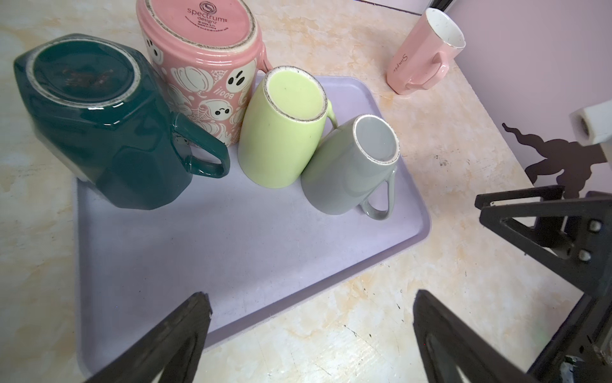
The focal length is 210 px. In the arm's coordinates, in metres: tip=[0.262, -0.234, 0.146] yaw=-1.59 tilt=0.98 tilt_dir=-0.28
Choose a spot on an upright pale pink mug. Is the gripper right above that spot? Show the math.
Upright pale pink mug: at (423, 56)
Going straight down, the gripper lands at: (260, 301)
Offset right in the image ≈ 0.218 m
Offset up in the image ≈ 0.328 m
Image right, in the arm's axes = (cos(yaw), sin(yaw)) = (cos(-1.59), sin(-1.59)) = (-0.019, -1.000)
Image up, in the arm's axes = (-sin(yaw), cos(yaw)) = (1.000, -0.019)
Move = offset right · image right + offset up · image up = 0.218 · (-0.019, -1.000) + 0.328 · (1.000, -0.019) = (0.324, -0.224) m
Goal = tip + move = (0.262, -0.234) + (0.324, -0.224) = (0.586, -0.458) m
Length of the move = √(0.324² + (-0.224)²) = 0.394 m
Lined up (within 0.02 m)? 0.394 ≥ 0.02, so no
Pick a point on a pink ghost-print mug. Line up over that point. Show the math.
Pink ghost-print mug: at (202, 66)
Going straight down, the gripper lands at: (260, 301)
Offset right in the image ≈ -0.072 m
Offset up in the image ≈ 0.139 m
Image right, in the arm's axes = (cos(yaw), sin(yaw)) = (cos(-1.59), sin(-1.59)) = (-0.019, -1.000)
Image up, in the arm's axes = (-sin(yaw), cos(yaw)) = (1.000, -0.019)
Move = offset right · image right + offset up · image up = -0.072 · (-0.019, -1.000) + 0.139 · (1.000, -0.019) = (0.140, 0.069) m
Goal = tip + move = (0.262, -0.234) + (0.140, 0.069) = (0.402, -0.165) m
Length of the move = √(0.140² + 0.069²) = 0.156 m
Lined up to begin with (within 0.02 m)? 0.156 ≥ 0.02, so no
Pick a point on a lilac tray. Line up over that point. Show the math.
Lilac tray: at (231, 251)
Going straight down, the gripper lands at: (260, 301)
Offset right in the image ≈ -0.032 m
Offset up in the image ≈ 0.041 m
Image right, in the arm's axes = (cos(yaw), sin(yaw)) = (cos(-1.59), sin(-1.59)) = (-0.019, -1.000)
Image up, in the arm's axes = (-sin(yaw), cos(yaw)) = (1.000, -0.019)
Move = offset right · image right + offset up · image up = -0.032 · (-0.019, -1.000) + 0.041 · (1.000, -0.019) = (0.042, 0.031) m
Goal = tip + move = (0.262, -0.234) + (0.042, 0.031) = (0.304, -0.203) m
Length of the move = √(0.042² + 0.031²) = 0.052 m
Lined up to begin with (within 0.02 m)? 0.052 ≥ 0.02, so no
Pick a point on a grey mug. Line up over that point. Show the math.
Grey mug: at (351, 165)
Going straight down, the gripper lands at: (260, 301)
Offset right in the image ≈ 0.059 m
Offset up in the image ≈ 0.103 m
Image right, in the arm's axes = (cos(yaw), sin(yaw)) = (cos(-1.59), sin(-1.59)) = (-0.019, -1.000)
Image up, in the arm's axes = (-sin(yaw), cos(yaw)) = (1.000, -0.019)
Move = offset right · image right + offset up · image up = 0.059 · (-0.019, -1.000) + 0.103 · (1.000, -0.019) = (0.102, -0.061) m
Goal = tip + move = (0.262, -0.234) + (0.102, -0.061) = (0.364, -0.295) m
Length of the move = √(0.102² + (-0.061)²) = 0.119 m
Lined up to begin with (within 0.02 m)? 0.119 ≥ 0.02, so no
